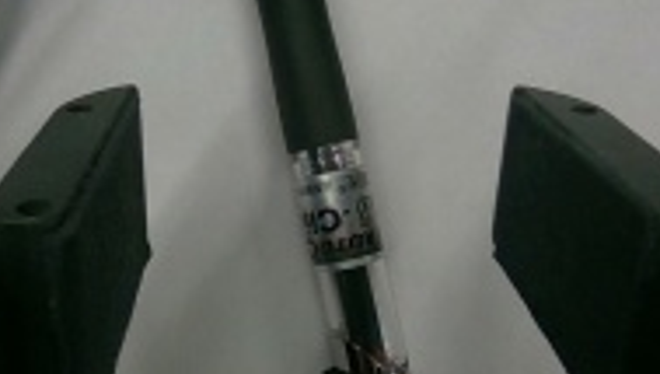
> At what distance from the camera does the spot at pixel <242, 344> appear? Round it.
Roughly 0.13 m.
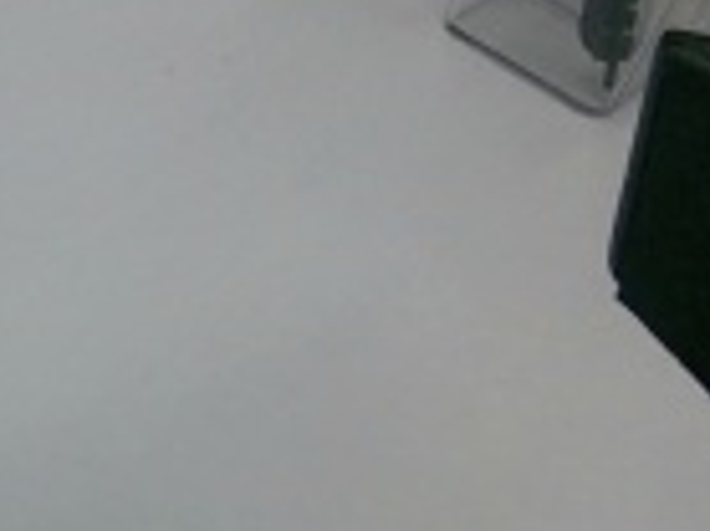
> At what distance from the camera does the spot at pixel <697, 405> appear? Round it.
Roughly 0.29 m.
